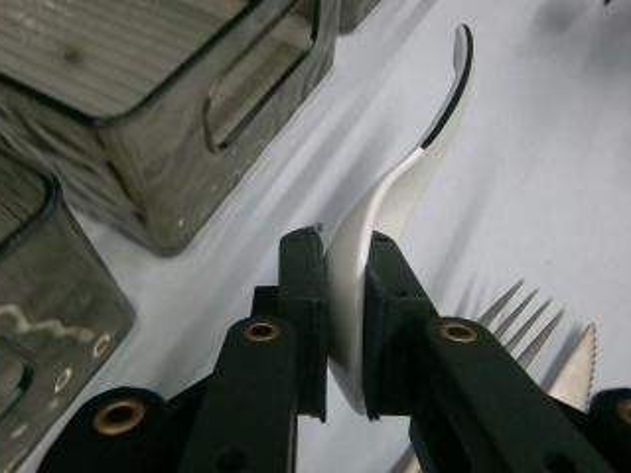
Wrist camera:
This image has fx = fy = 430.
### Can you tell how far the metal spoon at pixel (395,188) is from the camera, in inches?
Roughly 4.9 inches

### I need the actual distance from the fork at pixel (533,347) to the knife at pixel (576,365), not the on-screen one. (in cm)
Roughly 1.6 centimeters

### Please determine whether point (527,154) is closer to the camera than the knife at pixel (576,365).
No

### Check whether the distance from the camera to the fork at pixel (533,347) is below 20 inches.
Yes

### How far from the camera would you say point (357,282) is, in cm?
Roughly 9.6 centimeters

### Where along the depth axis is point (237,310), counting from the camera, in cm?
Roughly 16.6 centimeters

